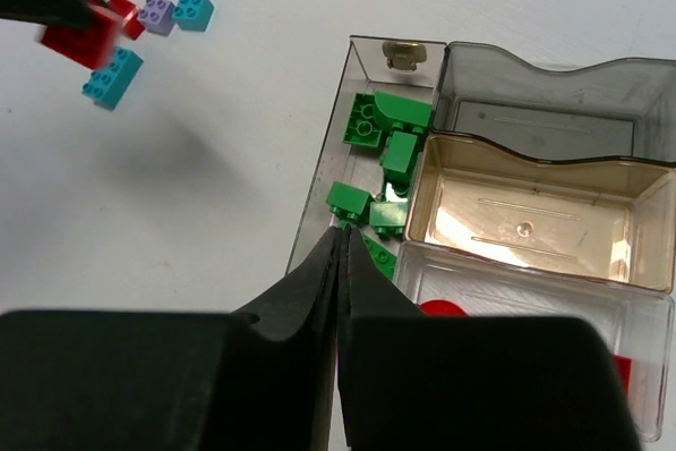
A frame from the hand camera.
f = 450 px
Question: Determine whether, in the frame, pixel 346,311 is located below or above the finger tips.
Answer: below

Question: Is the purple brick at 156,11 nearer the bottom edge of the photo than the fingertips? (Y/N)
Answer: N

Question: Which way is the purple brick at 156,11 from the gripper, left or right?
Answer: left

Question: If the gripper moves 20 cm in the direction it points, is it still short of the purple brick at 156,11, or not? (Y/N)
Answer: Y

